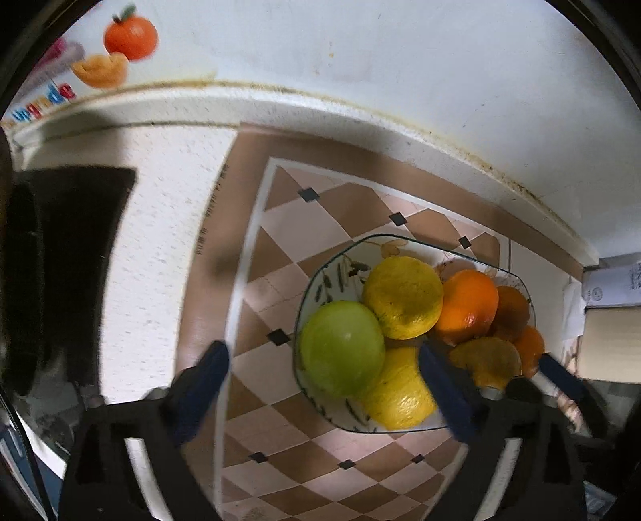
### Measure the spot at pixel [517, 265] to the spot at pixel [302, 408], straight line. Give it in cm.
29.3

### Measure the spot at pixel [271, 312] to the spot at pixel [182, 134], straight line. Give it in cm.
19.2

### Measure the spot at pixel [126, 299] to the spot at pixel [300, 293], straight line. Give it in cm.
15.5

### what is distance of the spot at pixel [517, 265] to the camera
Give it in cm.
23.8

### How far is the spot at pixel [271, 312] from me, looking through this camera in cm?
18.4

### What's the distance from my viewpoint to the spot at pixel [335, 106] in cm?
16.6

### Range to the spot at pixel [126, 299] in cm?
16.2

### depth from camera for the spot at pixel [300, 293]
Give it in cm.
18.9

